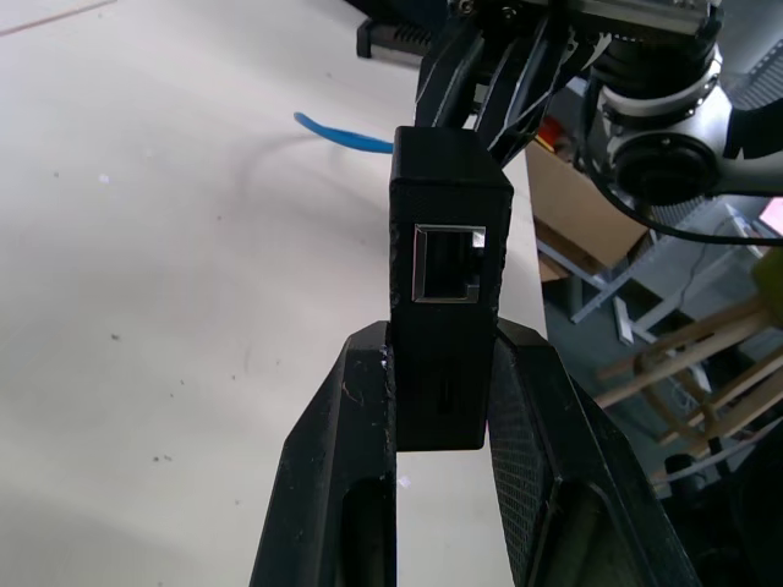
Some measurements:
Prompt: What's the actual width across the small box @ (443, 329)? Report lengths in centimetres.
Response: 2.0

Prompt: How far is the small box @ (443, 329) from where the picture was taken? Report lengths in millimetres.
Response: 89

